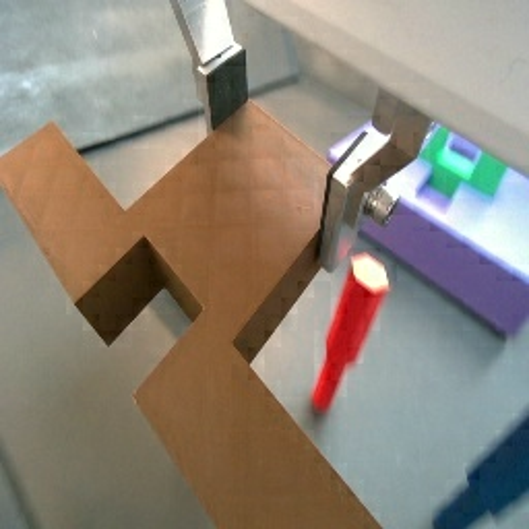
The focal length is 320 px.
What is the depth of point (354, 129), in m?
0.576
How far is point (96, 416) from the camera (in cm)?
21.5
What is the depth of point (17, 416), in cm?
20.7
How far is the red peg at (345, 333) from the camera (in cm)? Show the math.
True size ≈ 2.2 cm
Opposite edges: (329, 328), (364, 339)
Apparent size = √((364 − 329)² + (339 − 328)²) = 37 px
Depth = focal length × true size / apparent size = 320 × 2.2 / 37 = 19.0 cm
